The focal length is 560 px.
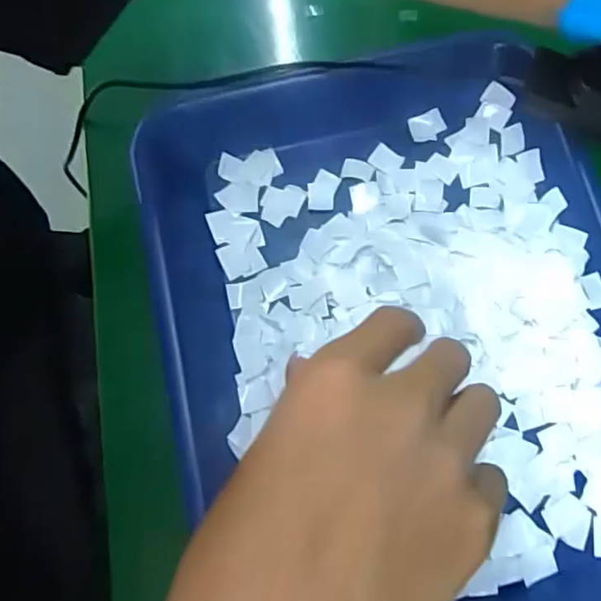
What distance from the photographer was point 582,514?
27.4 centimetres

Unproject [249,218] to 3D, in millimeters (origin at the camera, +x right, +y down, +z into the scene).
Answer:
(-27, -50, 357)

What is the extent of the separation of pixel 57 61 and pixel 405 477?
0.265 metres

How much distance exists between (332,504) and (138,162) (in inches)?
10.71

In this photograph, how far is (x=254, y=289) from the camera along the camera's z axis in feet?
1.120

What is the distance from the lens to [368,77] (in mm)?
349

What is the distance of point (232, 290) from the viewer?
1.130 feet

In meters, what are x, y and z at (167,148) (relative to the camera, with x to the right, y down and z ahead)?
(-0.074, -0.089, 0.359)

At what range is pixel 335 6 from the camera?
0.393 metres

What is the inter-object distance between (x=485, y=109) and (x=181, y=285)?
22.1 centimetres

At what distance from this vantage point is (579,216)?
297 mm

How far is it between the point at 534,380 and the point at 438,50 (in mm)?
208

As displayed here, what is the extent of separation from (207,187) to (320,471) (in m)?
0.255

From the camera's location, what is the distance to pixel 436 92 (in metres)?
0.348

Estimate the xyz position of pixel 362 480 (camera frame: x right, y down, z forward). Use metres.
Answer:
(0.017, 0.047, 0.145)

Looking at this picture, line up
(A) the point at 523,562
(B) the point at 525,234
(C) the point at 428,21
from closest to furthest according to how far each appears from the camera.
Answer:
(A) the point at 523,562 < (B) the point at 525,234 < (C) the point at 428,21

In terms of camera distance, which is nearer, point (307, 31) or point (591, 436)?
point (591, 436)

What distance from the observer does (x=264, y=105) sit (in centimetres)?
35.5

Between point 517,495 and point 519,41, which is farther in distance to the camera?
point 519,41

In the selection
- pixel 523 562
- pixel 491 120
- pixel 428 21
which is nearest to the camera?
pixel 523 562

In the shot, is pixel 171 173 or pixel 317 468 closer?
pixel 317 468

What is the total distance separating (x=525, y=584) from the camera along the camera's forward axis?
0.268m

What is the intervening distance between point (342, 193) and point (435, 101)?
8.5cm
